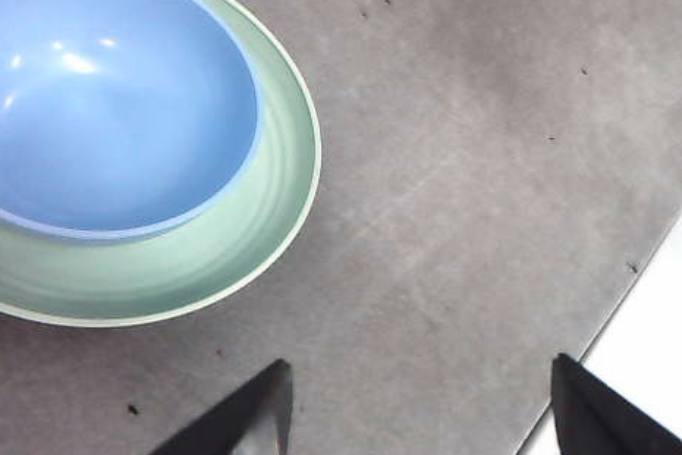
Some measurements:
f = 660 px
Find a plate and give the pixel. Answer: 273,201
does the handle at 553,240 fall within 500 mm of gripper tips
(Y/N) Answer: I can't tell, because I don't see any handle.
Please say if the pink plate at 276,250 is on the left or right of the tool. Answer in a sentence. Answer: I can't see the pink plate here.
